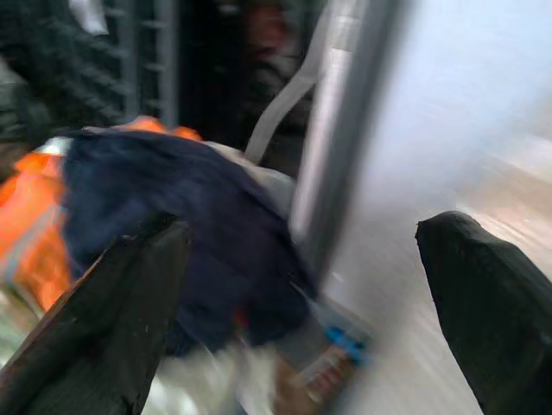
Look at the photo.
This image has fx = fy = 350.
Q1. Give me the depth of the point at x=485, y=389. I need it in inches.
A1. 2.9 inches.

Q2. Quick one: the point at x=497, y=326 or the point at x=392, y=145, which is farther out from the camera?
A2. The point at x=392, y=145.

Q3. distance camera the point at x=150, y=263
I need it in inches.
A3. 2.9 inches.

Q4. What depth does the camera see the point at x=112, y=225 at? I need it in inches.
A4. 10.2 inches.

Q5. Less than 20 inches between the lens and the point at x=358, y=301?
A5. No.

